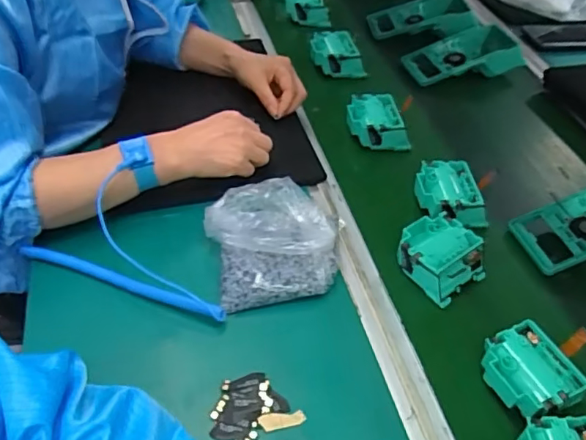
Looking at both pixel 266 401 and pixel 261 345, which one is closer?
pixel 266 401

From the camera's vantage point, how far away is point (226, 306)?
0.50 m

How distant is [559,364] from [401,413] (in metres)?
0.14

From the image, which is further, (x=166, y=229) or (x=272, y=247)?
(x=166, y=229)

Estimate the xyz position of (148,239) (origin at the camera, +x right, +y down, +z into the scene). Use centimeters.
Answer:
(-15.3, 2.2, 57.3)

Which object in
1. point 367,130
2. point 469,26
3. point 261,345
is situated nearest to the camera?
point 261,345

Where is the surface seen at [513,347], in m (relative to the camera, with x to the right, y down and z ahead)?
(0.194, 0.113, 0.452)

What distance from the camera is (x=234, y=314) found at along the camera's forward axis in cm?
50.0

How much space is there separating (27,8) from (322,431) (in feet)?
1.48

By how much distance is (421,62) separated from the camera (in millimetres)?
875

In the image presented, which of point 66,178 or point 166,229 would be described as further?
point 166,229

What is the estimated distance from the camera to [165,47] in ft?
2.52

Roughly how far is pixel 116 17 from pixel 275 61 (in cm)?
19.9

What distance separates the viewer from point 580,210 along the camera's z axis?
2.026ft

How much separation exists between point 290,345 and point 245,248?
4.17 inches

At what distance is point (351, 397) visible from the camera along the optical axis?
1.450 feet

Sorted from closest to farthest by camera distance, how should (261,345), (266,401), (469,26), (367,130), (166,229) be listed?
1. (266,401)
2. (261,345)
3. (166,229)
4. (367,130)
5. (469,26)

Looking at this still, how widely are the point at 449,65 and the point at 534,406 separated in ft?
1.95

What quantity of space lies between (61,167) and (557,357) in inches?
19.19

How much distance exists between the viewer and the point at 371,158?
0.72m

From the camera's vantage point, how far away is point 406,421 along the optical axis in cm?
43.0

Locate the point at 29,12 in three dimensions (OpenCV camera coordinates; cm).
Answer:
(-23.5, -18.4, 49.9)

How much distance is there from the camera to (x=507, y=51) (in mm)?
845
